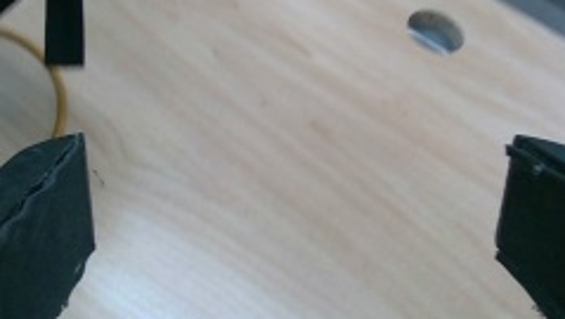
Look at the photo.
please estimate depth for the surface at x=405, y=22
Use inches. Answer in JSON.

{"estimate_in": 17.2}

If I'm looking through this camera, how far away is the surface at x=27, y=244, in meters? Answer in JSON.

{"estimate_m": 0.070}

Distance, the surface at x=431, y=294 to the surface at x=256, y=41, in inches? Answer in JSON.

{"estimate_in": 8.4}

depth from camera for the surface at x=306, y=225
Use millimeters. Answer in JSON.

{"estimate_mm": 320}

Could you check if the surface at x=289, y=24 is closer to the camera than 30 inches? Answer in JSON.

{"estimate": true}

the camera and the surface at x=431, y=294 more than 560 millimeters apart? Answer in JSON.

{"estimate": false}

